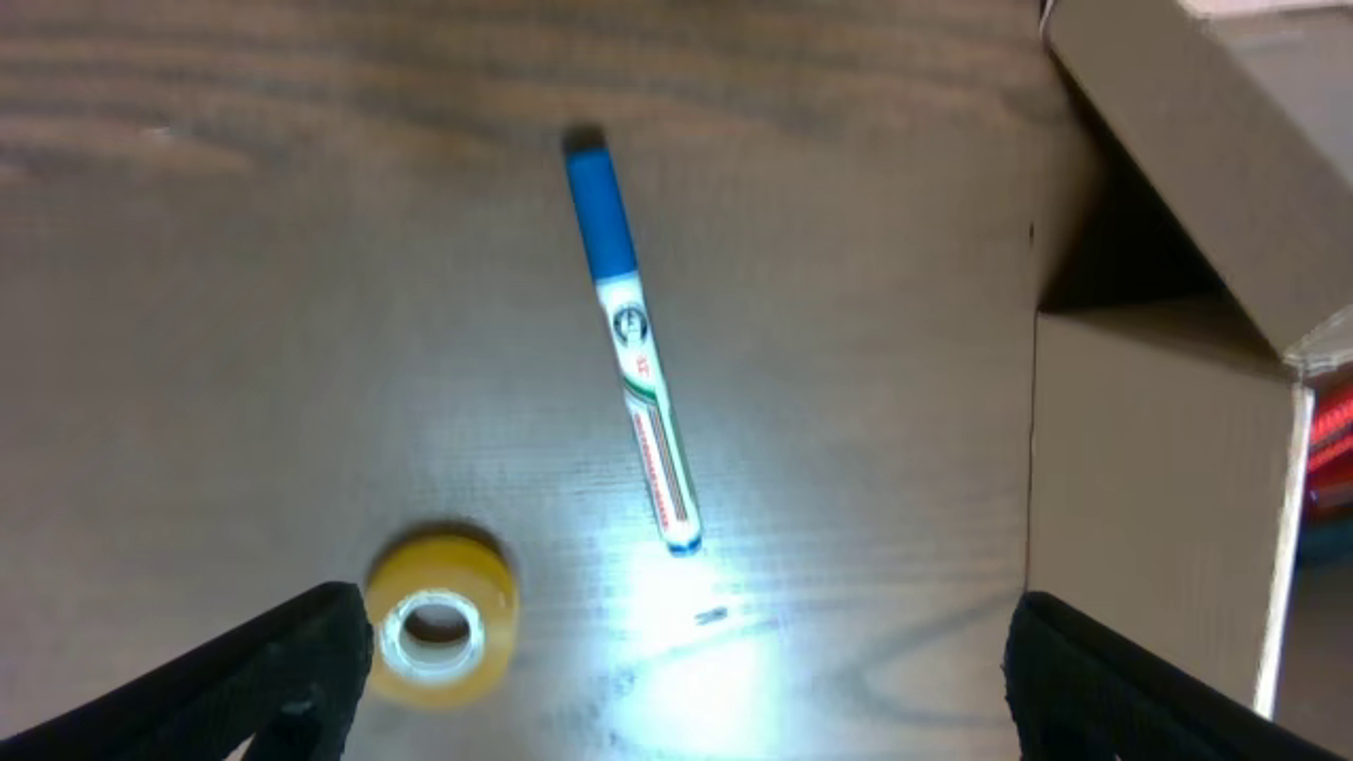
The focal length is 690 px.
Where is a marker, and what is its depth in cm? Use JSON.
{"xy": [607, 244], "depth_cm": 21.3}
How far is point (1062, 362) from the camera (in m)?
0.246
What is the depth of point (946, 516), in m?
0.277
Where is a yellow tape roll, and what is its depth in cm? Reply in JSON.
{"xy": [445, 578], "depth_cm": 23.1}
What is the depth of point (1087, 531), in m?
0.247
